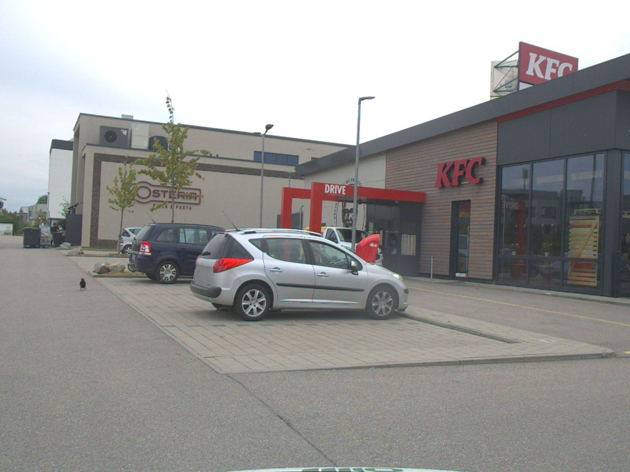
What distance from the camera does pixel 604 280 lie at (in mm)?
18506

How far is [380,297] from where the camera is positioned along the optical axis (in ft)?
38.6

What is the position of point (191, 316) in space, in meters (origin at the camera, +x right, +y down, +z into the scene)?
(-2.10, 1.31, 10.83)

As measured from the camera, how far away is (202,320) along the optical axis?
10503 mm

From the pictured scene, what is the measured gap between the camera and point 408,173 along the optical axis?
92.6 ft

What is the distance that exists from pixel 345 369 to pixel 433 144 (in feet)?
67.8

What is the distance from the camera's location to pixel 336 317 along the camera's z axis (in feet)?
38.6

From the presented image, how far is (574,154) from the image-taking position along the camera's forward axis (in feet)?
64.8

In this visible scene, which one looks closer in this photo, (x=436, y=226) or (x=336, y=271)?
(x=336, y=271)

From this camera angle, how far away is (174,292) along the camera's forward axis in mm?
15235

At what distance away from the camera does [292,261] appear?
11.0 meters

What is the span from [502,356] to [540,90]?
14967mm

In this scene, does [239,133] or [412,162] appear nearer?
[412,162]

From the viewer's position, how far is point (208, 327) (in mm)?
9709

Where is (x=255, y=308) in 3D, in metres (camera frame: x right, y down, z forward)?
(-0.99, 1.16, 10.67)

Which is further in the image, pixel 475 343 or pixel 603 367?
pixel 475 343

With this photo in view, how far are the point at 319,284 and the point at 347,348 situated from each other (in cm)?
278

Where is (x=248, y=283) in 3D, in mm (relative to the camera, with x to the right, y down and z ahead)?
(-1124, 765, 10696)

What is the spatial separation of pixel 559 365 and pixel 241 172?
139 ft

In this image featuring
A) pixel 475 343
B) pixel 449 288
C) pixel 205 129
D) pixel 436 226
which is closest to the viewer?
pixel 475 343

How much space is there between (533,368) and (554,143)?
1434 centimetres

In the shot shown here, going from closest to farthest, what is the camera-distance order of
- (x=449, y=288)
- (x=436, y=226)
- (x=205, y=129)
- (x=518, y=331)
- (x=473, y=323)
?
(x=518, y=331) → (x=473, y=323) → (x=449, y=288) → (x=436, y=226) → (x=205, y=129)

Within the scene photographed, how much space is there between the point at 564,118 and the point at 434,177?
7.14 meters
